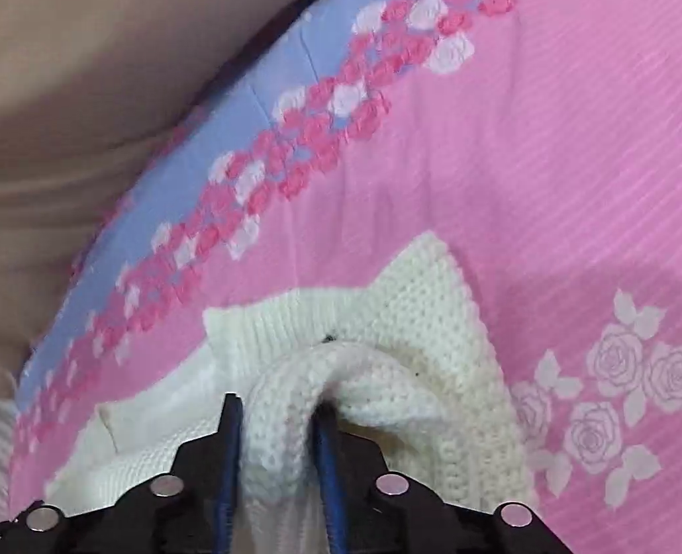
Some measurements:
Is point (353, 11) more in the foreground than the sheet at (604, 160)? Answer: No
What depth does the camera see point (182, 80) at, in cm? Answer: About 41.0 centimeters
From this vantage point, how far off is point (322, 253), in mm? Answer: About 250 millimeters
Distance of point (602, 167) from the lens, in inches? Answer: About 6.1 inches
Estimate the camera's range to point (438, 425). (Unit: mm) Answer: About 115 millimeters
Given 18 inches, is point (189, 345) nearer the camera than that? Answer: Yes
